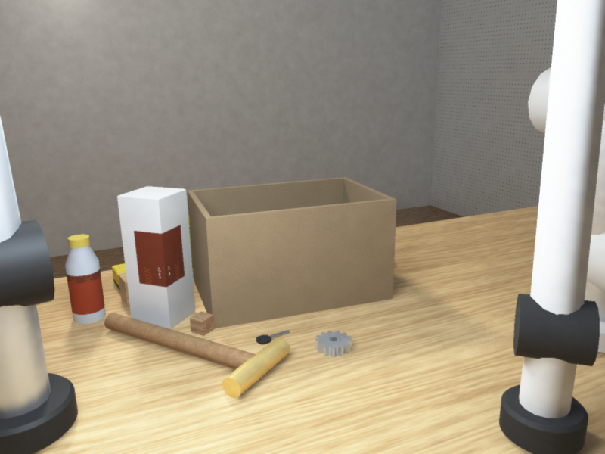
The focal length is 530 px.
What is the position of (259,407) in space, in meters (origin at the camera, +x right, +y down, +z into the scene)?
(-0.049, 0.205, 0.603)

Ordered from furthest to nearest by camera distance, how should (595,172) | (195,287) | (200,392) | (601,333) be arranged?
(195,287), (601,333), (200,392), (595,172)

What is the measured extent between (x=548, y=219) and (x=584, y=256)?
0.047 metres

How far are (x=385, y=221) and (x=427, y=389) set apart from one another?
290 mm

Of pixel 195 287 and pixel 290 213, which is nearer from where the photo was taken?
pixel 290 213

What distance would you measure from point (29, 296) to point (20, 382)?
0.091 meters

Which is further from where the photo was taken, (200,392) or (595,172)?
(200,392)

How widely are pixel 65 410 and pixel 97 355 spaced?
167 mm

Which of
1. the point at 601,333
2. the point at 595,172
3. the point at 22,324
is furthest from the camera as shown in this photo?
the point at 601,333

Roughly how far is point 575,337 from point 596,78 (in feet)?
0.770

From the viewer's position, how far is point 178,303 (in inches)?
31.54

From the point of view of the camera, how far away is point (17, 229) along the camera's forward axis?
517 millimetres

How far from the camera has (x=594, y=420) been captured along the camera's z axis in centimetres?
57.2

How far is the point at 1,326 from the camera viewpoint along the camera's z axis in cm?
51.0

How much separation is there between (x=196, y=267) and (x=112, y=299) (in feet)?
0.491

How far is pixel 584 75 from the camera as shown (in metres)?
0.472

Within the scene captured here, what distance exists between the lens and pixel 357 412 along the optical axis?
591mm

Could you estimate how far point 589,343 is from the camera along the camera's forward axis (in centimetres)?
48.3

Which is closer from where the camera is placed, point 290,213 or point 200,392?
point 200,392

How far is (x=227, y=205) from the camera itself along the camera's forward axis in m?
0.945

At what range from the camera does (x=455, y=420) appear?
0.575 metres

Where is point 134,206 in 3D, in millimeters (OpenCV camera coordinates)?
(-238, -29, 749)

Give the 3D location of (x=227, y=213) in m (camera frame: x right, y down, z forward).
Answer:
(-0.135, -0.024, 0.949)
